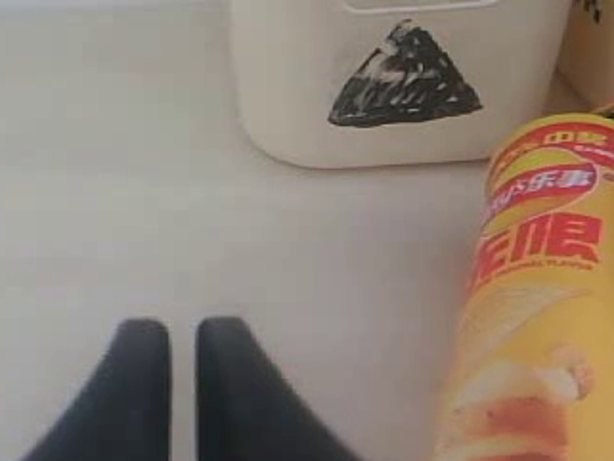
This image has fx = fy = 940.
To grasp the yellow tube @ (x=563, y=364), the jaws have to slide right.
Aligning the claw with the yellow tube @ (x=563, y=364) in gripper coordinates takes 104 mm right and 73 mm down.
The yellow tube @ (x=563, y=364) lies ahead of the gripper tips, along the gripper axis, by 129 mm.
